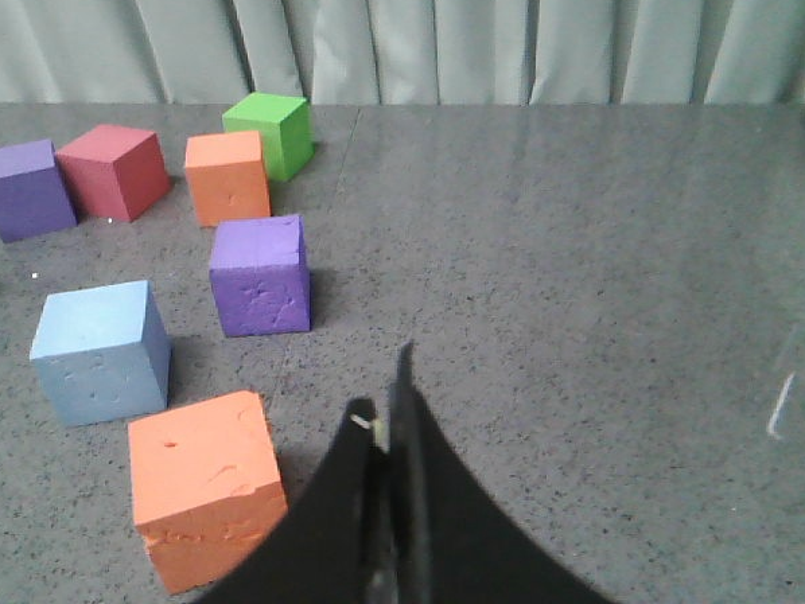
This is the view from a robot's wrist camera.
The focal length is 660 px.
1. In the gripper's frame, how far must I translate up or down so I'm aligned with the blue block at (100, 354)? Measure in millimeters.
For the arm to point straight at the blue block at (100, 354), its up/down shift in the end effector's frame is 108 millimeters down.
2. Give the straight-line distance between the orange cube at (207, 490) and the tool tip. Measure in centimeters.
Approximately 20.1 centimeters.
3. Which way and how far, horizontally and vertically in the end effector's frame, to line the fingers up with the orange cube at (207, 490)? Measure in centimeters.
Move 7.7 centimeters to the left and 12.3 centimeters down.
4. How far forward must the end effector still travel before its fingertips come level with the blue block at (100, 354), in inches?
9.2 inches.
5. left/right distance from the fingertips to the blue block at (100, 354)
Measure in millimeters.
It comes to 160 millimeters to the left.
